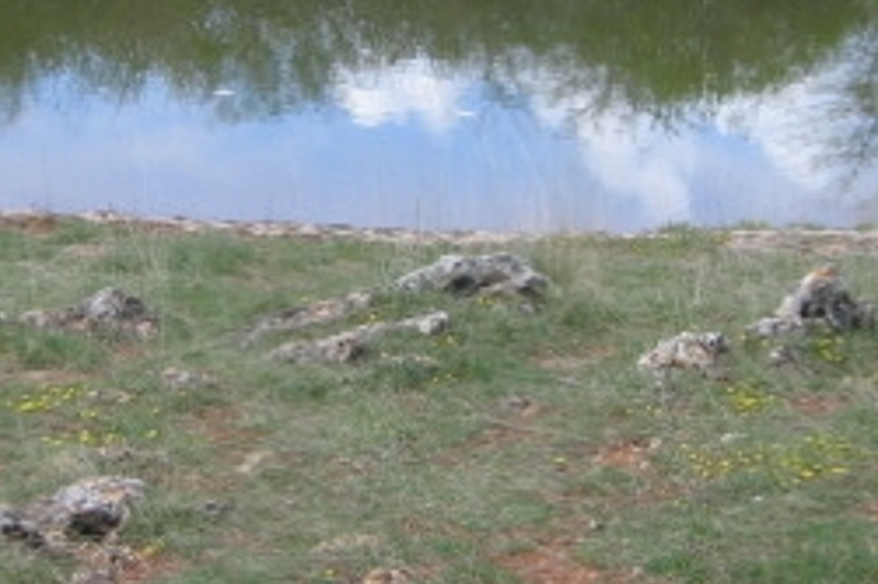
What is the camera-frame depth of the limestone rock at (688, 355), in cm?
727.9
